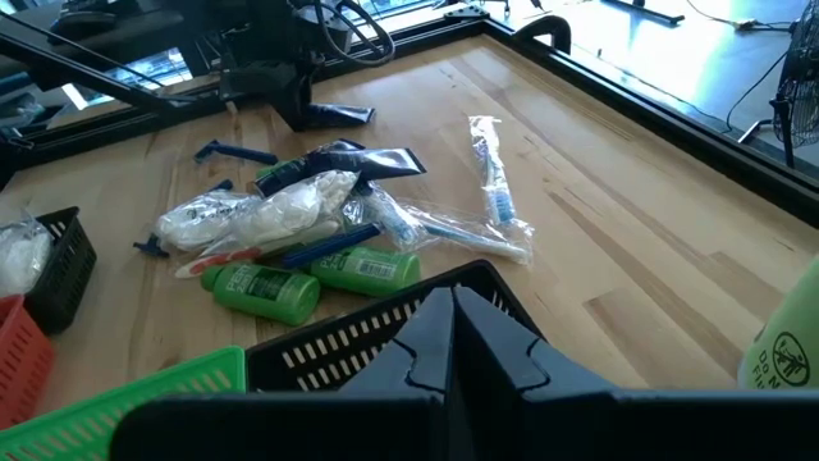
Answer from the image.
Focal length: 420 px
Input: Exceeds 8 centimetres in width: the green bottle seen at (271, 293)?
1: No 2: Yes
Output: 1
Input: how far between the red basket seen at (27, 352) and the green bottle seen at (271, 293)
1: 43 centimetres 2: 11 centimetres 3: 27 centimetres 4: 17 centimetres
Output: 4
